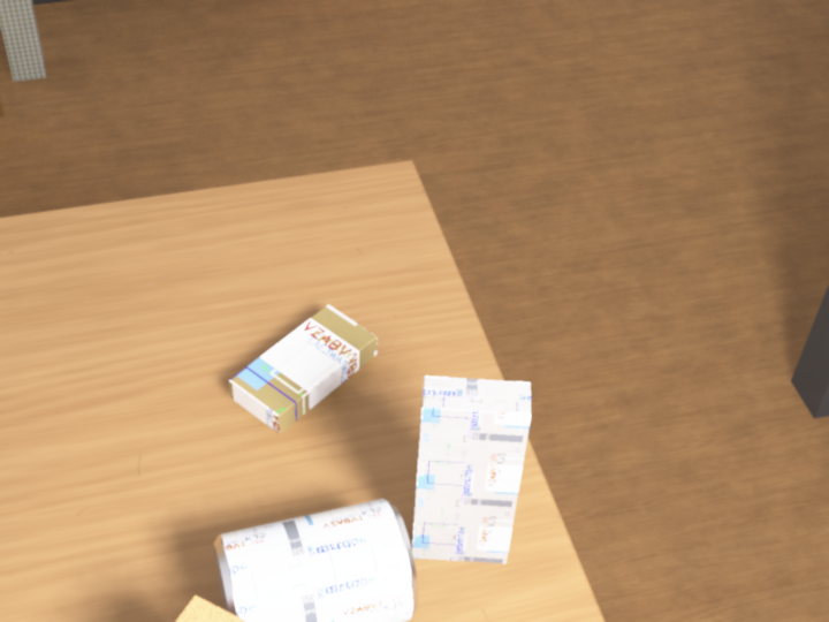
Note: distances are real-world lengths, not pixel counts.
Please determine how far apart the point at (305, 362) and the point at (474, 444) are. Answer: Approx. 8.3 inches.
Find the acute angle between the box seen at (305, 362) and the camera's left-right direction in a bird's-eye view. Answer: Approx. 50°.
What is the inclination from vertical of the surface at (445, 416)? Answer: Approx. 0°.
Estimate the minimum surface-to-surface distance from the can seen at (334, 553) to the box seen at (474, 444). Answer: Approx. 0.5 inches.
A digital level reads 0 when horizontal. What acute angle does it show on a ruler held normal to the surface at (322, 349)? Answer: Approx. 90°.
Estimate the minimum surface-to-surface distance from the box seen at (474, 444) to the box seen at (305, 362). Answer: Approx. 4.7 inches.
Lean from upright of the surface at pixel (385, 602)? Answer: Approx. 19°.
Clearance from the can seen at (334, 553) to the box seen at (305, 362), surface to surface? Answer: Approx. 4.1 inches.
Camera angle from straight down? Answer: Approx. 44°.
